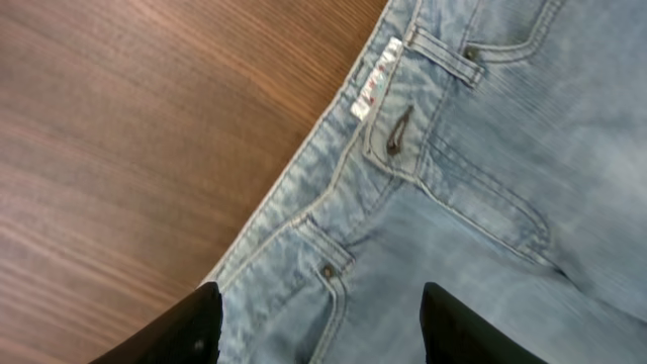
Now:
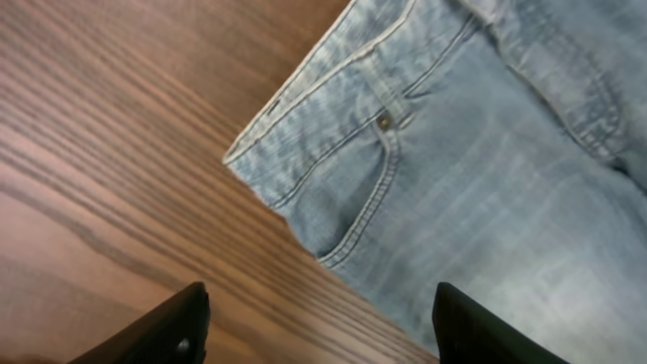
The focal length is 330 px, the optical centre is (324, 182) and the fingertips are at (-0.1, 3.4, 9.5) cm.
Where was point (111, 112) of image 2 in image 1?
[63, 293]
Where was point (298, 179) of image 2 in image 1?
[248, 339]
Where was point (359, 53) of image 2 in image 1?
[294, 220]
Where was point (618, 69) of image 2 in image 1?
[539, 195]
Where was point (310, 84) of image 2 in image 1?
[252, 250]
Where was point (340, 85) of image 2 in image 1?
[280, 249]
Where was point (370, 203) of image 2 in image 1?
[324, 339]
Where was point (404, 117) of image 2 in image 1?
[346, 264]
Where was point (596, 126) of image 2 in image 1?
[530, 241]
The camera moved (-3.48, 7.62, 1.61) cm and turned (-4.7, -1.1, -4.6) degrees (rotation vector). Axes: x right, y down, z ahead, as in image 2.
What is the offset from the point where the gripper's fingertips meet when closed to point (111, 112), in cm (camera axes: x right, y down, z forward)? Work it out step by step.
In image 1: (63, 293)
Lens distortion: small
Without the rotation = (63, 293) rotated by (4.7, 1.1, 4.6) degrees = (72, 242)
Shift in y = 242 - 112 = 130 px
Pixels from centre = 242 - 182 = 60 px
Depth = (focal length * move down - pixels from centre * move ahead) / shift = (330 * 7.62 - 60 * 1.61) / 130 = (2514.6 - 96.6) / 130 = 2418 / 130 = 18.6 cm
Right of the camera ~ -12.2 cm
Down from the camera ~ -4.0 cm
From the fingertips = (right, down, depth) - fingertips = (-12.2, -4.0, 18.6) - (-0.1, 3.4, 9.5) = (-12.1, -7.4, 9.1) cm
Would the fingertips close on that exact spot? no
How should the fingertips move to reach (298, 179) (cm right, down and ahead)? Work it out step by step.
In image 1: (248, 339)
Lens distortion: small
Without the rotation = (248, 339) rotated by (4.7, 1.1, 4.6) degrees = (246, 300)
Shift in y = 300 - 179 = 121 px
Pixels from centre = 300 - 182 = 118 px
Depth = (focal length * move down - pixels from centre * move ahead) / shift = (330 * 7.62 - 118 * 1.61) / 121 = (2514.6 - 189.98) / 121 = 2324.62 / 121 = 19.2 cm
Right of the camera = (x - centre x) * depth / focal length = (298 - 324) * 19.2 / 330 = -1.5 cm
Down from the camera = (y - centre y) * depth / focal length = (179 - 182) * 19.2 / 330 = -0.2 cm
From the fingertips = (right, down, depth) - fingertips = (-1.5, -0.2, 19.2) - (-0.1, 3.4, 9.5) = (-1.4, -3.6, 9.7) cm
Would the fingertips close on that exact spot? no
